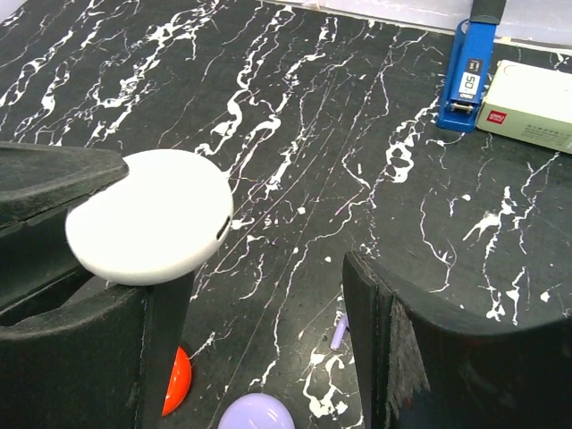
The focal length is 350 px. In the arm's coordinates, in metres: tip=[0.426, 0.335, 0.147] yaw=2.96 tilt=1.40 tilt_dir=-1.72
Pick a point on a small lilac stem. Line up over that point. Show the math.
Small lilac stem: at (338, 332)
Where the gripper would land: (267, 257)
Error right in the image ≈ 0.029 m
Error up in the image ≈ -0.009 m
Image right, in the arm's axes = (cos(yaw), sin(yaw)) = (cos(2.96), sin(2.96)) = (-0.984, 0.181)
Image up, in the arm's axes = (-sin(yaw), cos(yaw)) = (-0.181, -0.984)
Move = error right * image right + error up * image up = 0.029 * (-0.984, 0.181) + (-0.009) * (-0.181, -0.984) = (-0.027, 0.014) m
Target = tip + move = (0.426, 0.335) + (-0.027, 0.014) = (0.399, 0.349) m
Distance to move = sqrt((-0.027)^2 + 0.014^2) = 0.030 m
Lined up already (within 0.02 m)? 0.030 >= 0.02, so no
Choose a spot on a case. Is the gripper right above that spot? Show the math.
Case: at (150, 217)
Where the gripper would land: (267, 257)
Error right in the image ≈ -0.023 m
Error up in the image ≈ -0.009 m (measured in the arm's xy plane; from this camera angle, the point appears above the landing spot)
Image right, in the arm's axes = (cos(yaw), sin(yaw)) = (cos(2.96), sin(2.96)) = (-0.984, 0.181)
Image up, in the arm's axes = (-sin(yaw), cos(yaw)) = (-0.181, -0.984)
Move = error right * image right + error up * image up = -0.023 * (-0.984, 0.181) + (-0.009) * (-0.181, -0.984) = (0.024, 0.005) m
Target = tip + move = (0.426, 0.335) + (0.024, 0.005) = (0.450, 0.340) m
Distance to move = sqrt(0.024^2 + 0.005^2) = 0.025 m
Lined up (within 0.02 m)? 0.025 >= 0.02, so no
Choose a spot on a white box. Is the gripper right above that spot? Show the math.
White box: at (536, 107)
Where the gripper would land: (267, 257)
Error right in the image ≈ 0.200 m
Error up in the image ≈ 0.152 m
Image right, in the arm's axes = (cos(yaw), sin(yaw)) = (cos(2.96), sin(2.96)) = (-0.984, 0.181)
Image up, in the arm's axes = (-sin(yaw), cos(yaw)) = (-0.181, -0.984)
Move = error right * image right + error up * image up = 0.200 * (-0.984, 0.181) + 0.152 * (-0.181, -0.984) = (-0.224, -0.113) m
Target = tip + move = (0.426, 0.335) + (-0.224, -0.113) = (0.202, 0.222) m
Distance to move = sqrt((-0.224)^2 + (-0.113)^2) = 0.251 m
Lined up (within 0.02 m)? 0.251 >= 0.02, so no
